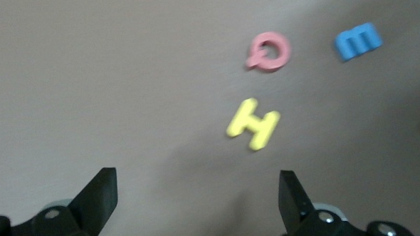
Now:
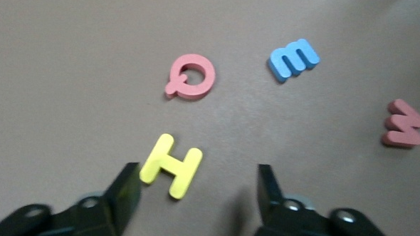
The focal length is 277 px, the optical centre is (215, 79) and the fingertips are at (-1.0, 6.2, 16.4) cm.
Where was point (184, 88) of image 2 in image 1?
[262, 62]
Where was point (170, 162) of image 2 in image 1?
[251, 121]
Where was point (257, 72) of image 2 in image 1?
[325, 50]
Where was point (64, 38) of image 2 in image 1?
[159, 10]
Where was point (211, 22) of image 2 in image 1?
[285, 3]
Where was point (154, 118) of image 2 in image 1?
[237, 84]
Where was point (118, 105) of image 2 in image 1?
[208, 72]
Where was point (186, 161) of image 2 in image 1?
[264, 121]
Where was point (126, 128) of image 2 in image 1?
[215, 92]
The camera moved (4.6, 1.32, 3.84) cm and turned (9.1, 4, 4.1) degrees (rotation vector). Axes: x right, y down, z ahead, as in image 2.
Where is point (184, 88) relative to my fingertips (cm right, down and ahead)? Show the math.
In image 1: (262, 62)
Lens distortion: small
Corrected for the turn = (262, 62) rotated by (-9.1, -4, -4.1) degrees = (243, 103)
Parallax in x = 243 - 184 = 59 px
Pixels from centre = 243 - 215 = 28 px
Depth = (focal length × move right - pixels from centre × move ahead) / parallax = (277 × 4.6 - 28 × 3.84) / 59 = (1274.2 - 107.52) / 59 = 1166.68 / 59 = 19.8 cm
Right of the camera = (x - centre x) × depth / focal length = (184 - 215) × 19.8 / 277 = -2.2 cm
Down from the camera = (y - centre y) × depth / focal length = (88 - 79) × 19.8 / 277 = 0.6 cm
Offset = (right, down, depth) - fingertips = (-2.2, 0.6, 19.8) - (-1.0, 6.2, 16.4) = (-1.2, -5.6, 3.4) cm
If I closed now, would that point be between the fingertips? no
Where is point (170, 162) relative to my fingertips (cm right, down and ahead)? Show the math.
In image 1: (251, 121)
Lens distortion: small
Corrected for the turn = (251, 121) rotated by (-9.1, -4, -4.1) degrees = (237, 165)
Parallax in x = 237 - 170 = 67 px
Pixels from centre = 237 - 215 = 22 px
Depth = (focal length × move right - pixels from centre × move ahead) / parallax = (277 × 4.6 - 22 × 3.84) / 67 = (1274.2 - 84.48) / 67 = 1189.72 / 67 = 17.8 cm
Right of the camera = (x - centre x) × depth / focal length = (170 - 215) × 17.8 / 277 = -2.9 cm
Down from the camera = (y - centre y) × depth / focal length = (162 - 79) × 17.8 / 277 = 5.3 cm
Offset = (right, down, depth) - fingertips = (-2.9, 5.3, 17.8) - (-1.0, 6.2, 16.4) = (-1.9, -0.9, 1.4) cm
If I closed now, would that point be between the fingertips? maybe
